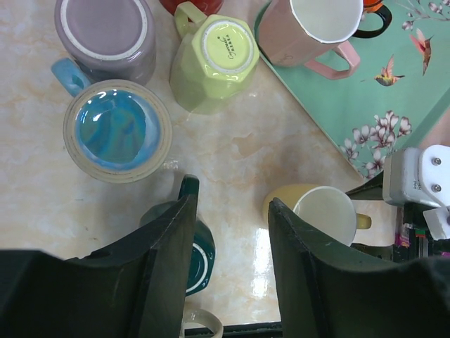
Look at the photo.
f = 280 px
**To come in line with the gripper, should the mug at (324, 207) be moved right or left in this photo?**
Left

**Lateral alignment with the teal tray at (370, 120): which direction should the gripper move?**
Right

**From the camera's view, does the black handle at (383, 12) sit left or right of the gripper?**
Right

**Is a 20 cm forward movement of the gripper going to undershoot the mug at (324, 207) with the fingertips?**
No

